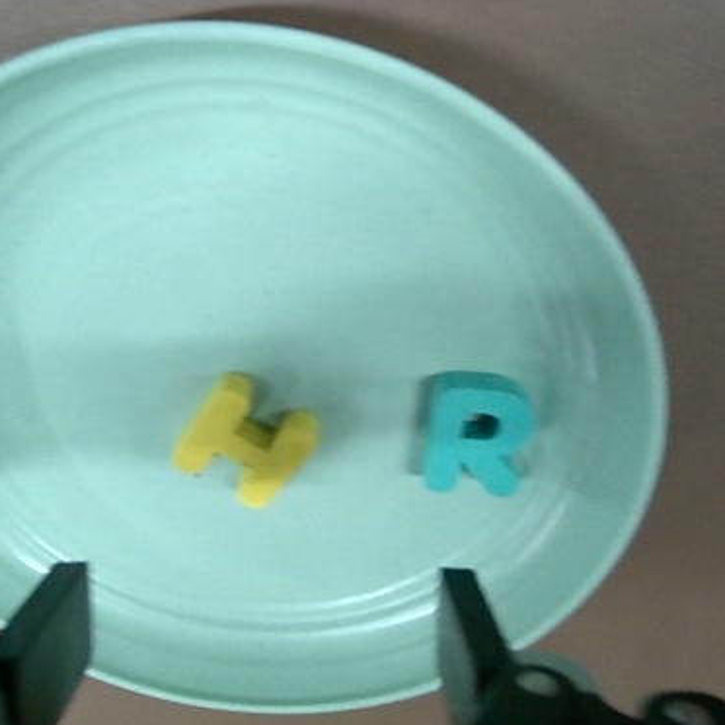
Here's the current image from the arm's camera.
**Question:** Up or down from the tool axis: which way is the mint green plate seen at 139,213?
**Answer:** For pointing at the mint green plate seen at 139,213, the required vertical shift in the gripper's own frame is up.

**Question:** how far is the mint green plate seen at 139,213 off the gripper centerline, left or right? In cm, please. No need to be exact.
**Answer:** The side-to-side move that centers the gripper on the mint green plate seen at 139,213 is 3 cm left.

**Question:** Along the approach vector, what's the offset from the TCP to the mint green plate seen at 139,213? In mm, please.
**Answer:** Projected onto the approach axis, the distance from the fingertips to the mint green plate seen at 139,213 comes to 22 mm.

